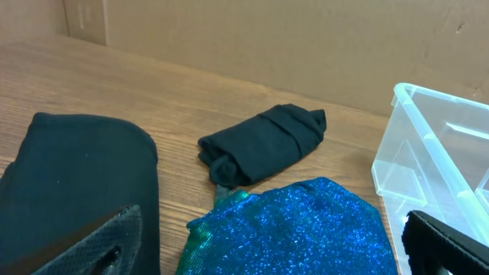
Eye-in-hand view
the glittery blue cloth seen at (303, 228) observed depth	22 cm
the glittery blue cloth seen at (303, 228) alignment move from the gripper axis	3 cm right; 10 cm down
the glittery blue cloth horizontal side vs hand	right
